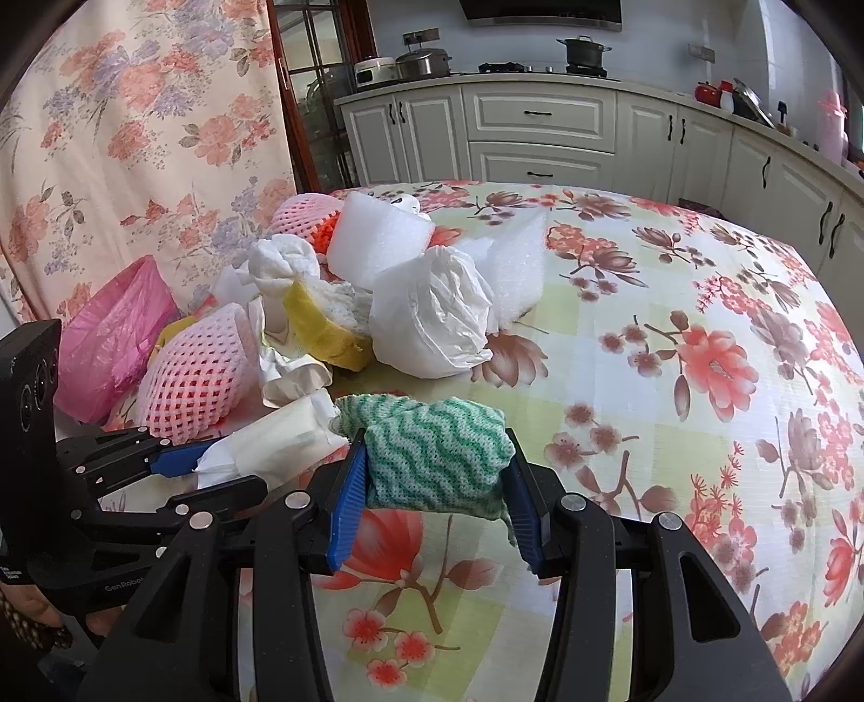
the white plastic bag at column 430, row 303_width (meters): 0.066
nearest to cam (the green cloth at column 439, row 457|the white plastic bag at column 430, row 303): green cloth
